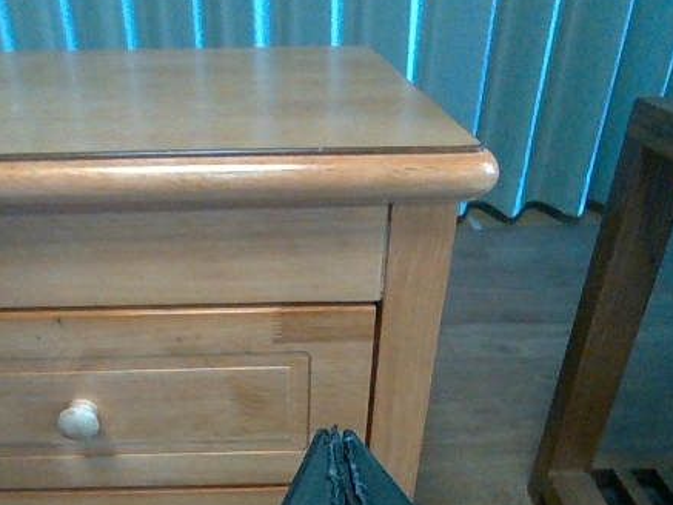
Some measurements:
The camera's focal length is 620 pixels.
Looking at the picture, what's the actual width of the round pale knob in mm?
25
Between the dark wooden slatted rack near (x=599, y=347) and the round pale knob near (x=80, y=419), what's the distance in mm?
512
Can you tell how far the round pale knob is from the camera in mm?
378
